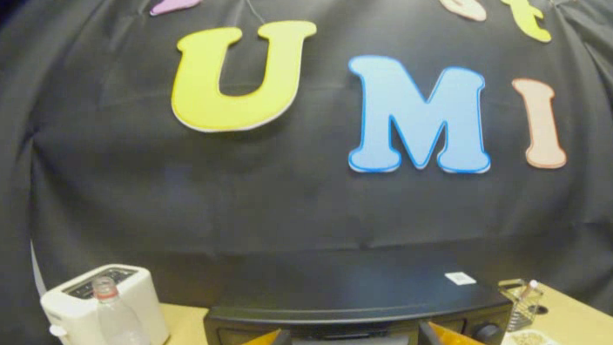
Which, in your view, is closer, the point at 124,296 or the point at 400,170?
the point at 124,296

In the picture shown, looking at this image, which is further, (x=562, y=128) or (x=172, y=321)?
(x=562, y=128)

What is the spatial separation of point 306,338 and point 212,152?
0.47 metres

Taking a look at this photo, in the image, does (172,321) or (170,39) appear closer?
(172,321)

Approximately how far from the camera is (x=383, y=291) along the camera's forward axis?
291mm

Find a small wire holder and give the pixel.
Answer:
[522,300]

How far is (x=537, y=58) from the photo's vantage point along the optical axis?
63.6 cm

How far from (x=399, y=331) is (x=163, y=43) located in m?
0.86

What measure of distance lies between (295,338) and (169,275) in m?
0.48

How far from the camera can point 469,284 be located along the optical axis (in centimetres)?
27.8

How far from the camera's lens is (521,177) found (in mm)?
579

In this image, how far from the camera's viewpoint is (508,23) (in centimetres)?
65.2

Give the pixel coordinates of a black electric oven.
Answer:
(353, 323)

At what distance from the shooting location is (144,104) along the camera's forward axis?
0.59m

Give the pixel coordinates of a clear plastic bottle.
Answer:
(125, 334)

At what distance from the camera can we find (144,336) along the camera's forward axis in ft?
0.85

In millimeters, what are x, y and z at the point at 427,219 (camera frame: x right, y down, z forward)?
(271, 115, 572)

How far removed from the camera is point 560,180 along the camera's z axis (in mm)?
575

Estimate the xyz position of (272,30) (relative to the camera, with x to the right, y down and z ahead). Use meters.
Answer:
(-0.096, -0.405, 0.616)

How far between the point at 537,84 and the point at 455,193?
0.55 m
